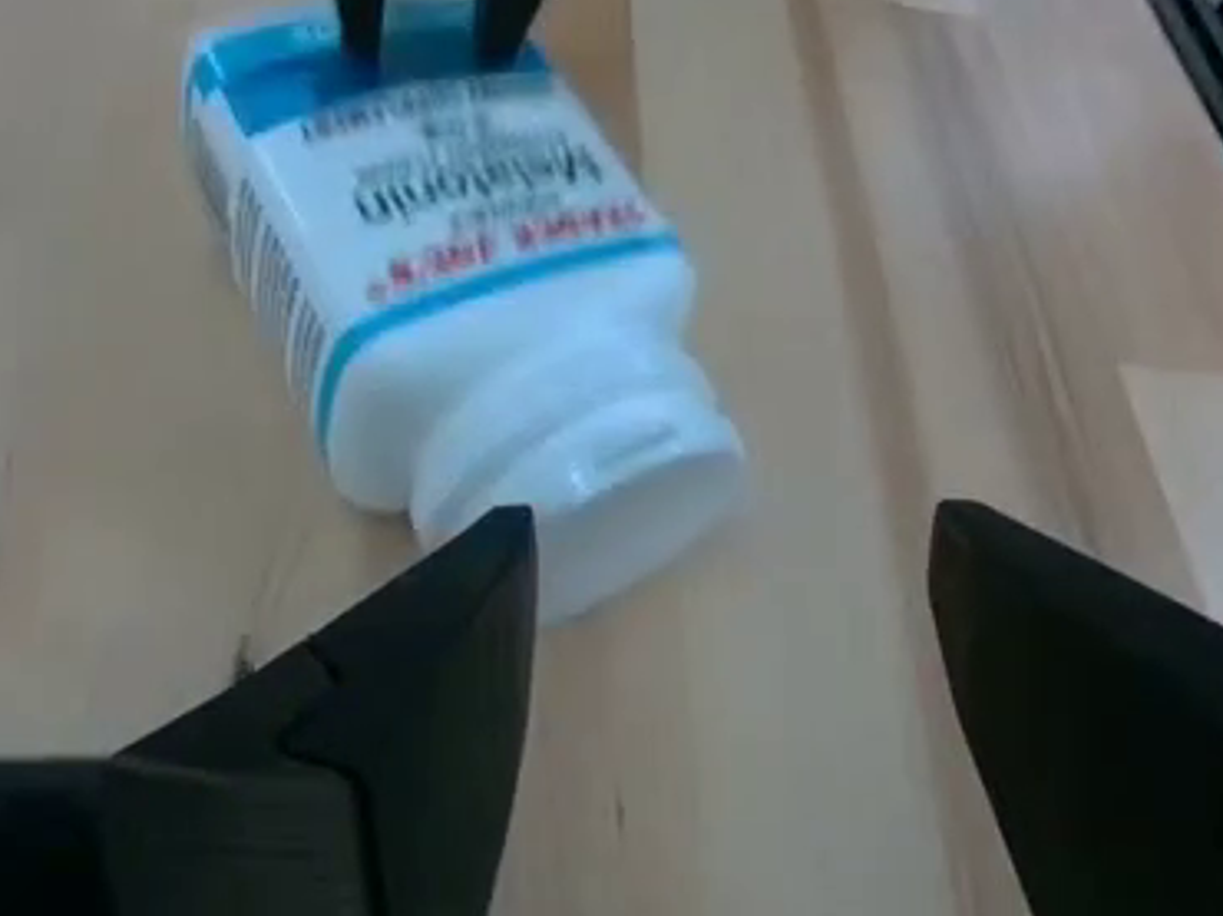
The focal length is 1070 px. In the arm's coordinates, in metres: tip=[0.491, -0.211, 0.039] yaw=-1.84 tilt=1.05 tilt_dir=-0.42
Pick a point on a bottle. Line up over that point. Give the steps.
Bottle: at (461, 262)
Going straight down, the gripper lands at: (637, 699)
Gap right in the image ≈ -0.031 m
Gap up in the image ≈ 0.034 m
Image right, in the arm's axes = (cos(yaw), sin(yaw)) = (cos(-1.84), sin(-1.84)) = (-0.266, -0.964)
Image up, in the arm's axes = (-sin(yaw), cos(yaw)) = (0.964, -0.266)
Move = gap right * image right + gap up * image up = -0.031 * (-0.266, -0.964) + 0.034 * (0.964, -0.266) = (0.041, 0.021) m
New position = tip + move = (0.491, -0.211) + (0.041, 0.021) = (0.532, -0.190) m
Length of the move = sqrt(0.041^2 + 0.021^2) = 0.046 m
Lined up before the move (within 0.02 m)? 0.046 >= 0.02, so no
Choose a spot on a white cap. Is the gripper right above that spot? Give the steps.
White cap: at (593, 438)
Going straight down, the gripper lands at: (637, 699)
Gap right in the image ≈ -0.014 m
Gap up in the image ≈ 0.014 m
Image right, in the arm's axes = (cos(yaw), sin(yaw)) = (cos(-1.84), sin(-1.84)) = (-0.266, -0.964)
Image up, in the arm's axes = (-sin(yaw), cos(yaw)) = (0.964, -0.266)
Move = gap right * image right + gap up * image up = -0.014 * (-0.266, -0.964) + 0.014 * (0.964, -0.266) = (0.017, 0.010) m
New position = tip + move = (0.491, -0.211) + (0.017, 0.010) = (0.508, -0.201) m
Length of the move = sqrt(0.017^2 + 0.010^2) = 0.01972 m
Lined up (within 0.02 m)? 0.01972 < 0.02, so yes
